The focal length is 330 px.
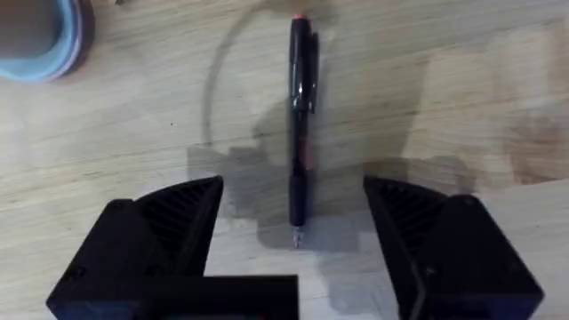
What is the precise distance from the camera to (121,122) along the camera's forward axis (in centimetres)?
22.2

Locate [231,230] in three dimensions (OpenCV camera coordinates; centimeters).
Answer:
(-4.0, 5.4, 23.1)

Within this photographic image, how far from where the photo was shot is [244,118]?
0.688 ft

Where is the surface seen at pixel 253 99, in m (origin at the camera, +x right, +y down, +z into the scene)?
(-0.022, -0.035, 0.206)

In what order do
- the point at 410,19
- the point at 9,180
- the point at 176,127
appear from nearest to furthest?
the point at 410,19, the point at 176,127, the point at 9,180

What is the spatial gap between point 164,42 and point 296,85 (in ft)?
0.29

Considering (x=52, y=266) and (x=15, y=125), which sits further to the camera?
(x=52, y=266)

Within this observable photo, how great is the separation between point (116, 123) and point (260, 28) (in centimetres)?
11.8

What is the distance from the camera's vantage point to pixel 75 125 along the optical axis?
0.749 ft

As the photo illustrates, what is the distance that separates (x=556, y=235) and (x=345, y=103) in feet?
0.50

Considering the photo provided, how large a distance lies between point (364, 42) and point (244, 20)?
7.2cm

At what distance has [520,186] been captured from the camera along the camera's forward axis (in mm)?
195

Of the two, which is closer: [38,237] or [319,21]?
[319,21]

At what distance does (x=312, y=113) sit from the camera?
0.659 ft

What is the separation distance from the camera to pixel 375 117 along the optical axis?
198mm

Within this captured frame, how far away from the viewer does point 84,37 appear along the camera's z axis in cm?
20.8

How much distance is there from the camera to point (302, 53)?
0.610 feet

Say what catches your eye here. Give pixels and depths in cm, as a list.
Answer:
- blue-rimmed cup [40,37]: 19.1 cm
